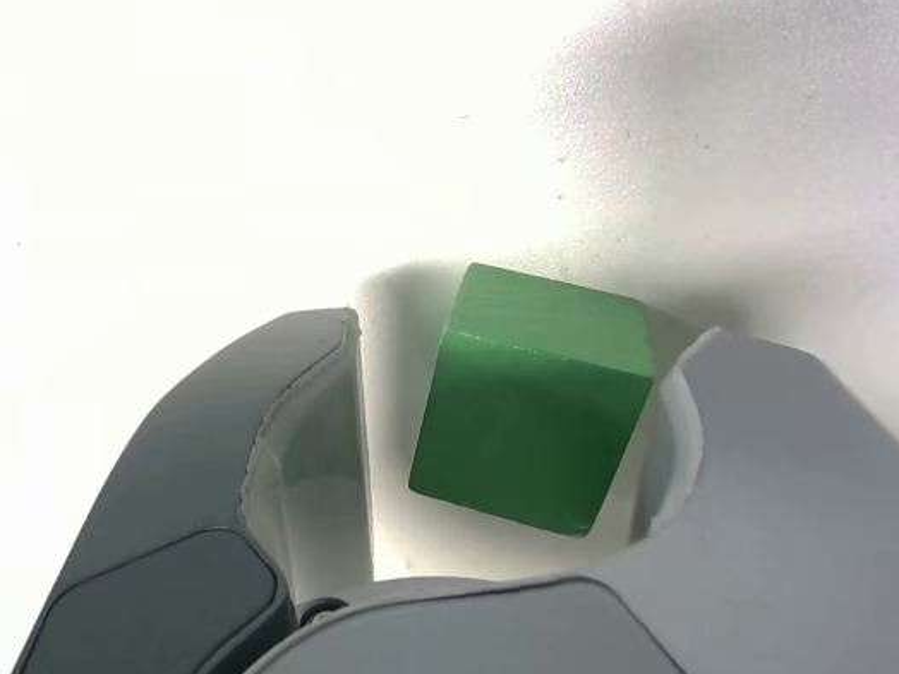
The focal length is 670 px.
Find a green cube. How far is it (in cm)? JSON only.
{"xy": [544, 366], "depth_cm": 12.4}
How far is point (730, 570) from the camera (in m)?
0.060
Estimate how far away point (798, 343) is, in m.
0.146
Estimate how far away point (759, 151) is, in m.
0.131
